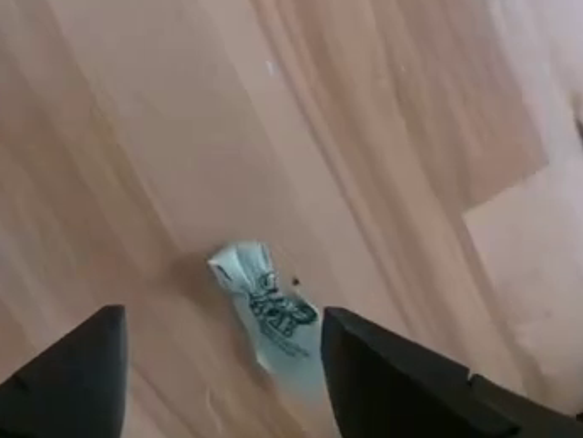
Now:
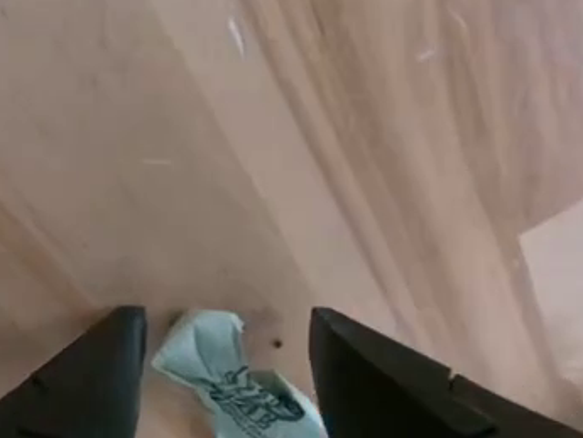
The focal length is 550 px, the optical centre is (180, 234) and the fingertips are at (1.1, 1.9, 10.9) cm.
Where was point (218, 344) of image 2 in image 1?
[254, 261]
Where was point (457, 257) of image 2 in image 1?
[422, 230]
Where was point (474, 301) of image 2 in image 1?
[437, 265]
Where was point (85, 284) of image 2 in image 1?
[172, 226]
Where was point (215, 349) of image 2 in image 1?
[252, 264]
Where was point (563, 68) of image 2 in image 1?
[471, 97]
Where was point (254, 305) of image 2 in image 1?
[279, 246]
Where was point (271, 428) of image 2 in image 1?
[293, 335]
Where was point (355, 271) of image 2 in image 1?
[350, 231]
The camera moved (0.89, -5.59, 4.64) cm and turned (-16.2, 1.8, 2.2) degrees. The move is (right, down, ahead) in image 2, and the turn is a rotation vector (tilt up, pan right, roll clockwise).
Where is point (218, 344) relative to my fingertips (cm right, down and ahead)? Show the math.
Match in image 1: (254, 261)
Lens distortion: small
With the camera's turn undone = (254, 261) rotated by (16.2, -1.8, -2.2) degrees = (236, 101)
Shift in y = 101 - 344 = -243 px
Pixels from centre = 101 - 234 = -133 px
Depth = (focal length * move down - pixels from centre * move ahead) / shift = (550 * (-5.59) - (-133) * 4.64) / (-243) = (-3074.5 - (-617.12)) / (-243) = -2457.38 / (-243) = 10.1 cm
Right of the camera = (x - centre x) * depth / focal length = (218 - 180) * 10.1 / 550 = 0.7 cm
Down from the camera = (y - centre y) * depth / focal length = (344 - 234) * 10.1 / 550 = 2.0 cm
Offset = (right, down, depth) - fingertips = (0.7, 2.0, 10.1) - (1.1, 1.9, 10.9) = (-0.4, 0.1, -0.8) cm
Would the fingertips close on that exact spot? yes
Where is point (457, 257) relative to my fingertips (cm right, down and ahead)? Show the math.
Match in image 1: (422, 230)
Lens distortion: small
With the camera's turn undone = (422, 230) rotated by (16.2, -1.8, -2.2) degrees = (409, 62)
Shift in y = 62 - 257 = -195 px
Pixels from centre = 62 - 234 = -172 px
Depth = (focal length * move down - pixels from centre * move ahead) / shift = (550 * (-5.59) - (-172) * 4.64) / (-195) = (-3074.5 - (-798.08)) / (-195) = -2276.42 / (-195) = 11.7 cm
Right of the camera = (x - centre x) * depth / focal length = (457 - 180) * 11.7 / 550 = 5.9 cm
Down from the camera = (y - centre y) * depth / focal length = (257 - 234) * 11.7 / 550 = 0.5 cm
Offset = (right, down, depth) - fingertips = (5.9, 0.5, 11.7) - (1.1, 1.9, 10.9) = (4.8, -1.4, 0.8) cm
Would the fingertips close on that exact spot? maybe
